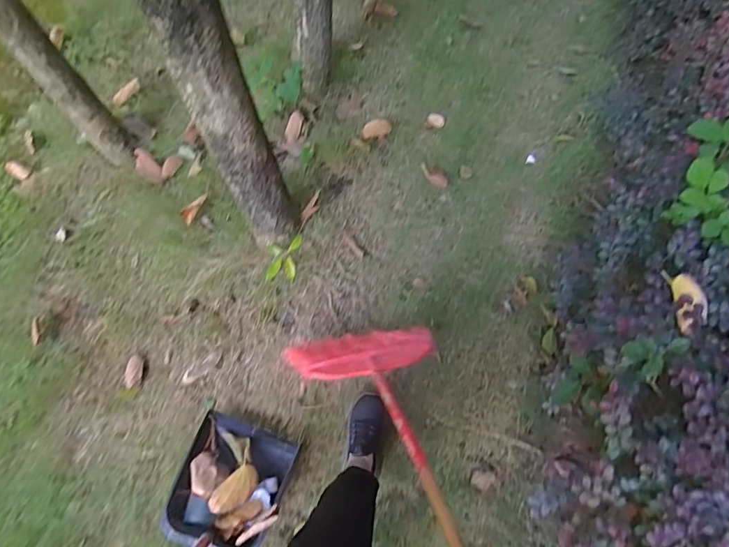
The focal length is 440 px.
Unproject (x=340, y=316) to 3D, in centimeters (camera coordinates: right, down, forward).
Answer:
(-7.0, 12.1, 124.8)

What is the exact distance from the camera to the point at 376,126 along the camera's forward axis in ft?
4.858

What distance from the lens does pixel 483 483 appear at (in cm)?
116.6

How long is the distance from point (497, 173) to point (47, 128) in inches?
59.20

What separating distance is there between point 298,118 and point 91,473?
1186mm

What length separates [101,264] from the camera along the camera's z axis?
125.5 cm

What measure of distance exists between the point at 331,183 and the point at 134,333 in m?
0.712

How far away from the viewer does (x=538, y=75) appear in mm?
1781

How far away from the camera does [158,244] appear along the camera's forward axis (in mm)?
1241

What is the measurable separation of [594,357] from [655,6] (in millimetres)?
1376

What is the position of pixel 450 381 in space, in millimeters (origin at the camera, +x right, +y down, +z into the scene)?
(238, 300, 1229)

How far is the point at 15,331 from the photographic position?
45.91 inches

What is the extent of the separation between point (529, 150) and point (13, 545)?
1.877 m

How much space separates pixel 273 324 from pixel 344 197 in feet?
1.511

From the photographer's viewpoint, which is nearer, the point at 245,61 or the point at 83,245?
the point at 83,245

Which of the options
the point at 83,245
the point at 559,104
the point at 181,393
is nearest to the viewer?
the point at 181,393

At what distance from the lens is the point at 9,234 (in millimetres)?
1279

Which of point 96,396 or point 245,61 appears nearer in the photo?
point 96,396

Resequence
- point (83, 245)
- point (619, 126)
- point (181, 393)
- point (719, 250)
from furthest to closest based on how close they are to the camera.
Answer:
point (619, 126) > point (83, 245) > point (181, 393) > point (719, 250)

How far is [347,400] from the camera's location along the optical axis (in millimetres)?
1184

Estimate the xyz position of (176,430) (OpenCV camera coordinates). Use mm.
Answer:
(-480, 401, 1118)

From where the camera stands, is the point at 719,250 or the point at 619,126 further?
the point at 619,126

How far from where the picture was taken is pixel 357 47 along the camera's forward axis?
1.680m
